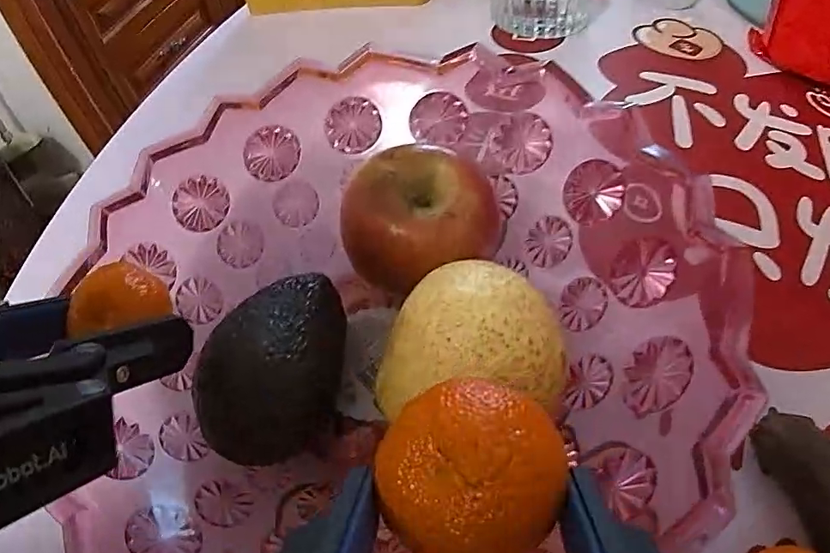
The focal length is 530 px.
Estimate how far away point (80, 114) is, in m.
0.827
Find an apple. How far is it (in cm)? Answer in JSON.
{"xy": [418, 218], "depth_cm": 18.8}
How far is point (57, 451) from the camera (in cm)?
7.6
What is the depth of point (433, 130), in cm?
23.9
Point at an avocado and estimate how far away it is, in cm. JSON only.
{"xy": [269, 366], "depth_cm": 17.0}
